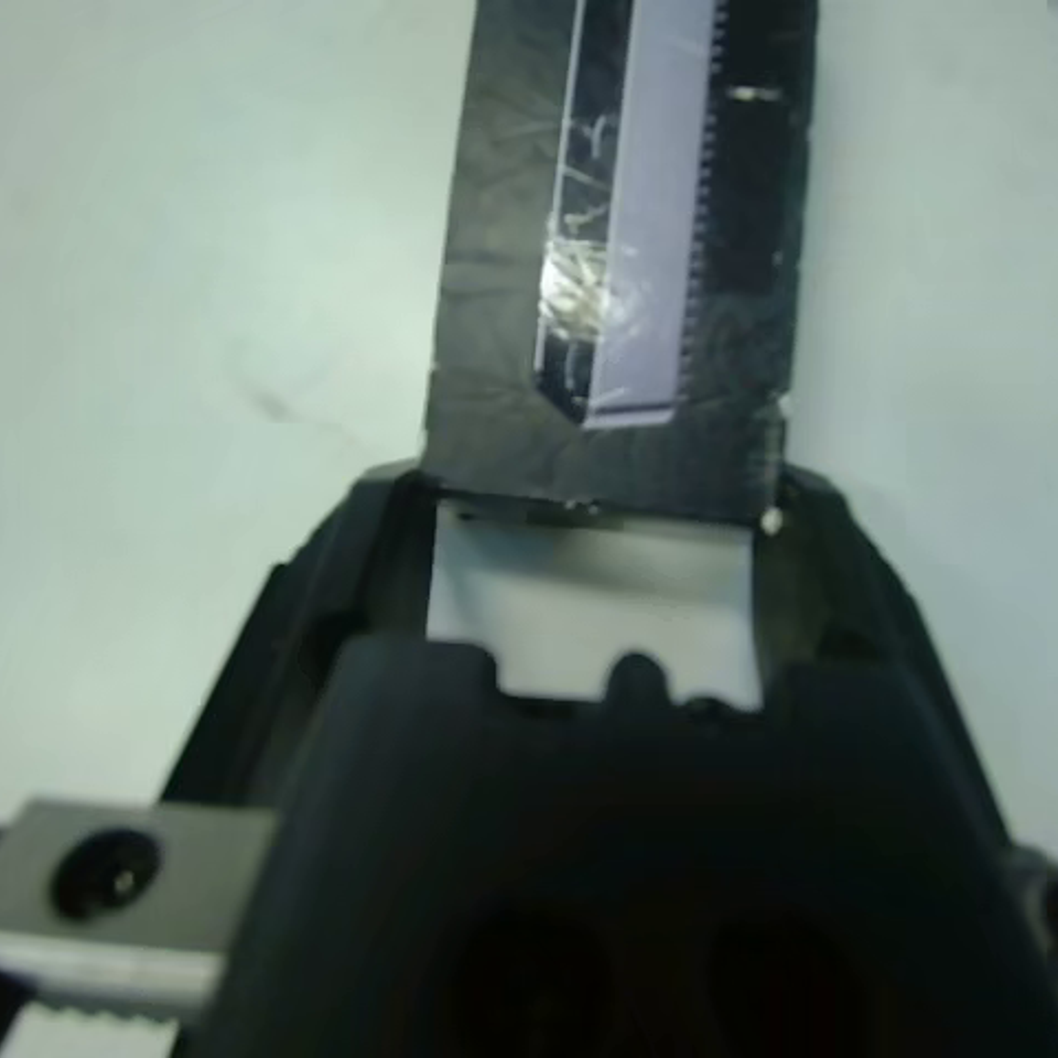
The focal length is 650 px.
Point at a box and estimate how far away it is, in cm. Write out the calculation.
Position in the image: (620, 263)
Endpoints: (450, 230), (796, 265)
Size in the image = √((796 - 450)² + (265 - 230)²) = 348 px
Real size ≈ 5.3 cm
Depth = focal length × real size / size in the image = 650 × 5.3 / 348 = 9.9 cm
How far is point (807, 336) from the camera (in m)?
0.126
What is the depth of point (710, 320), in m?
0.096
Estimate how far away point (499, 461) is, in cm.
9.5
